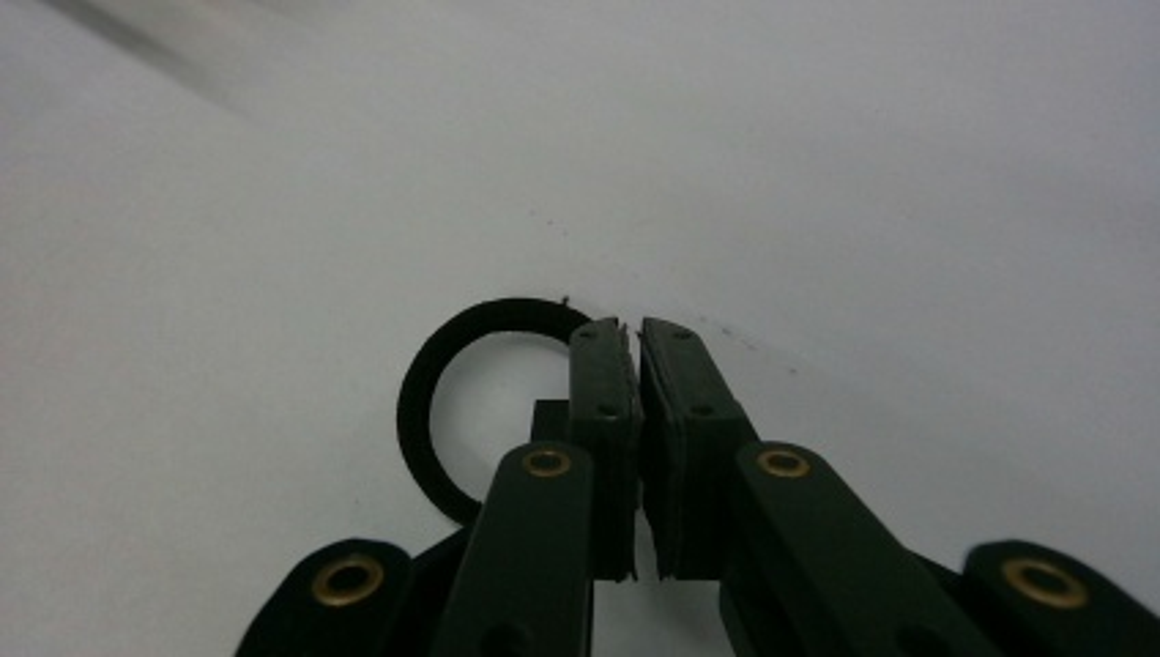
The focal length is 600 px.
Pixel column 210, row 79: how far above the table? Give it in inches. 0.0 inches.
